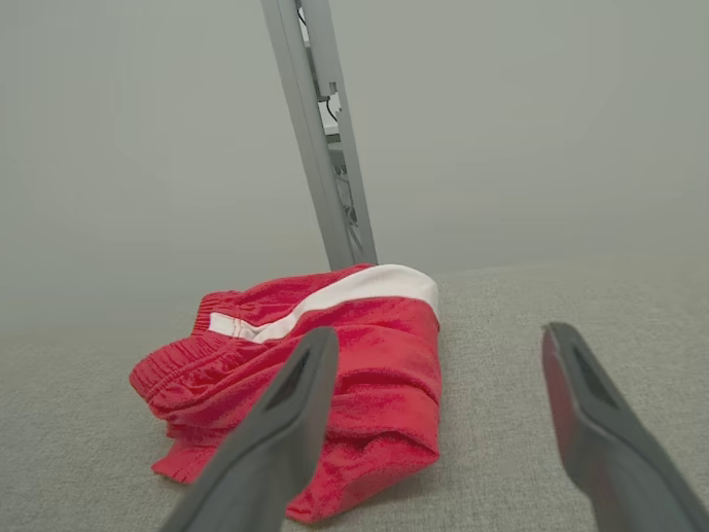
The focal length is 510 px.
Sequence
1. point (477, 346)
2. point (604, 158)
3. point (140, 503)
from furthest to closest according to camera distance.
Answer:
1. point (604, 158)
2. point (477, 346)
3. point (140, 503)

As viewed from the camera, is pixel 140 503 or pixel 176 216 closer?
pixel 140 503

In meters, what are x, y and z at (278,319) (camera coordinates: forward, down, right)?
(0.318, 0.032, -0.045)

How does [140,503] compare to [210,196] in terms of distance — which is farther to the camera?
[210,196]

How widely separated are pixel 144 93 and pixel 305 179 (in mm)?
217

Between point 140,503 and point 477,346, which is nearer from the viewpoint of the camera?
point 140,503

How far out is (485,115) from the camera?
0.63 meters

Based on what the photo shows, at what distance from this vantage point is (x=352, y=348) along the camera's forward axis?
0.27 metres

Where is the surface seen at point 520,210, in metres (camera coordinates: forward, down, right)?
(0.672, -0.077, 0.225)

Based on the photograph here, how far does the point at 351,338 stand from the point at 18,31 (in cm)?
64.8

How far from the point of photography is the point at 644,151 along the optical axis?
0.61 meters

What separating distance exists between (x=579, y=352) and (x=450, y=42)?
1.948ft

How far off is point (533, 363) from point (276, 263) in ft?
1.76

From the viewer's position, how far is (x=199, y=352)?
0.950 ft

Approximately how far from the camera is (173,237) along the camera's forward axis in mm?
763

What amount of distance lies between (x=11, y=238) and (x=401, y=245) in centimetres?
55.4

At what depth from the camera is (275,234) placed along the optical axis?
0.74 m

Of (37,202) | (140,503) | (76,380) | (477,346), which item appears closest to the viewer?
(140,503)

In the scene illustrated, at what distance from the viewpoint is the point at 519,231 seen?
0.68 meters

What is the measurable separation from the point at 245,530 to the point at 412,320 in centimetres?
21.6

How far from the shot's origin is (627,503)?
62 millimetres

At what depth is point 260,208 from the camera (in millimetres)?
728

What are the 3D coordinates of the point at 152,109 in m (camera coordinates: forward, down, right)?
(0.694, -0.196, -0.249)
